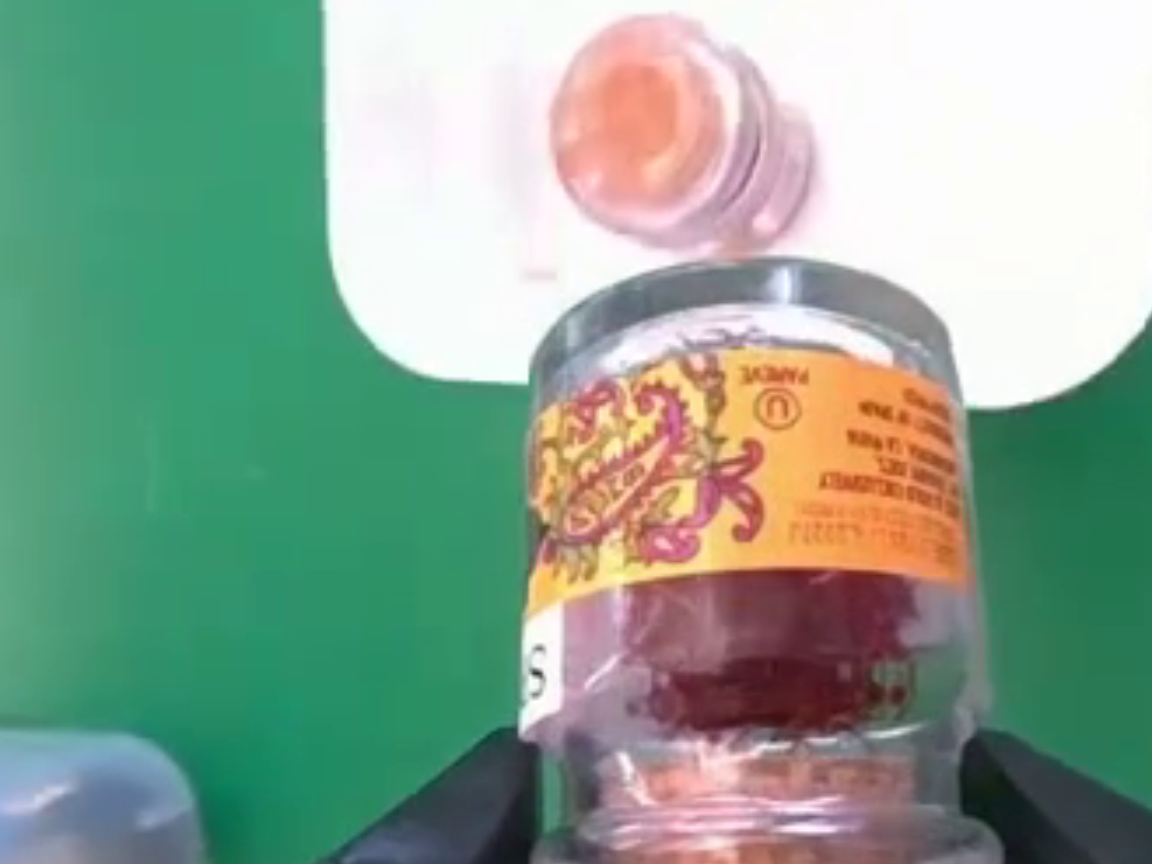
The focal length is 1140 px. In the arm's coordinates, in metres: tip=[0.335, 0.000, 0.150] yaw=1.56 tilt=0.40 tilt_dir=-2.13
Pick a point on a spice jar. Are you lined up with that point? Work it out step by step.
Spice jar: pixel (754, 617)
Where the gripper would land: (755, 792)
Offset right in the picture ≈ 0.004 m
Offset up in the picture ≈ 0.020 m
Picture right, in the arm's axes = (cos(yaw), sin(yaw)) = (cos(1.56), sin(1.56)) = (0.011, 1.000)
Picture up, in the arm's axes = (-sin(yaw), cos(yaw)) = (-1.000, 0.011)
Move = offset right × picture right + offset up × picture up = 0.004 × (0.011, 1.000) + 0.020 × (-1.000, 0.011) = (-0.020, 0.004) m
Goal = tip + move = (0.335, 0.000) + (-0.020, 0.004) = (0.315, 0.004) m
Distance to move = √((-0.020)² + 0.004²) = 0.02040 m
Lined up (within 0.02 m)? 0.02040 ≥ 0.02, so no
